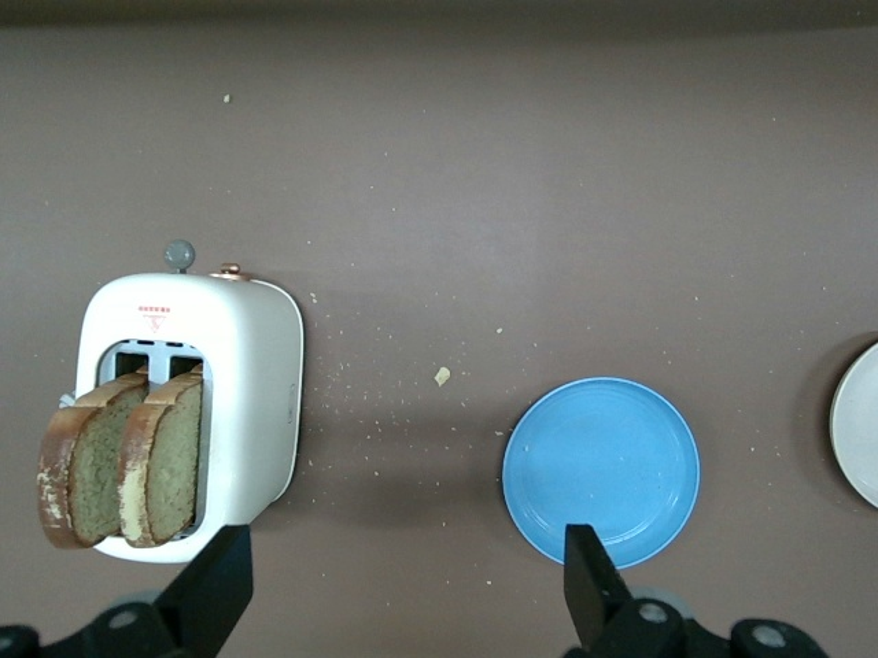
From the wrist camera's view, which side of the toaster faces toward the gripper: right or left?
[a] left
[b] right
[b]
If the toaster slid straight toward the gripper, which way would it move across this image, right or left?
[a] left
[b] right
[b]
